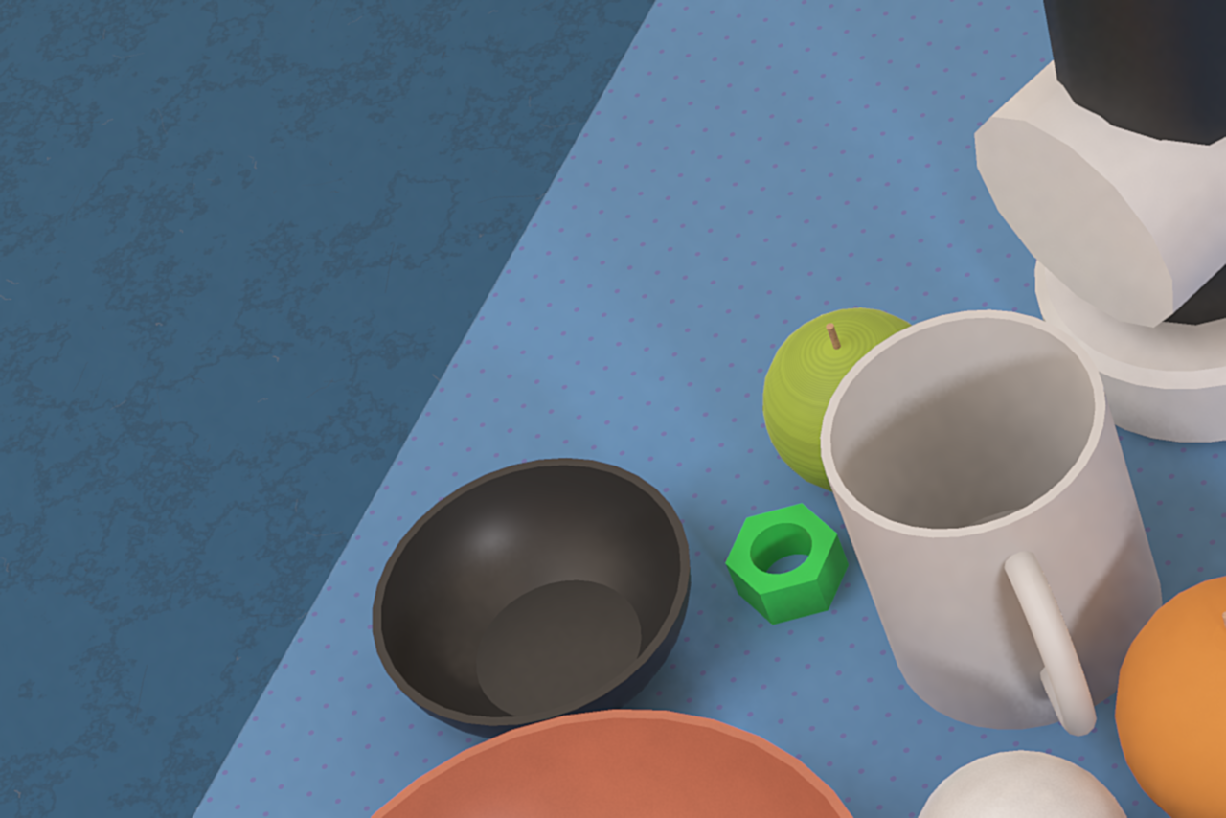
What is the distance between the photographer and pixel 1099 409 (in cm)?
124.4

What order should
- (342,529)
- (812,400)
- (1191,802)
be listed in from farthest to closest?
(342,529), (812,400), (1191,802)

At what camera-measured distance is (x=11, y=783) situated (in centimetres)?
240.3

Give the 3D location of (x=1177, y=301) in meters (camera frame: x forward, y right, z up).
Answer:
(1.290, 0.172, 0.033)

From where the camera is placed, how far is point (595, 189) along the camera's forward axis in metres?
1.497

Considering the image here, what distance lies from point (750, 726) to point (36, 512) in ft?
4.144

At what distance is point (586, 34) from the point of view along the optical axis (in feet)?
8.743

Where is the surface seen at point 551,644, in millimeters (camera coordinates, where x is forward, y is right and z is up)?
(1366, -20, -76)

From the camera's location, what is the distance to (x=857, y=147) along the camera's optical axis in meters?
1.475

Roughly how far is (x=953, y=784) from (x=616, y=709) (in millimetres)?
141

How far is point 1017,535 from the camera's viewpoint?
123.1cm

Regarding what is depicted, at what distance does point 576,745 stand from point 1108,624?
0.165m

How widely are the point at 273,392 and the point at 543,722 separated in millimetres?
1283

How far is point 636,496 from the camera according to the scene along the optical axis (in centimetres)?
136.0

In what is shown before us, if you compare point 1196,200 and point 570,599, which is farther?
point 570,599

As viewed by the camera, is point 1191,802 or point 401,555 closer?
point 1191,802

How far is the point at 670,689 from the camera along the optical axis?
1.347 metres
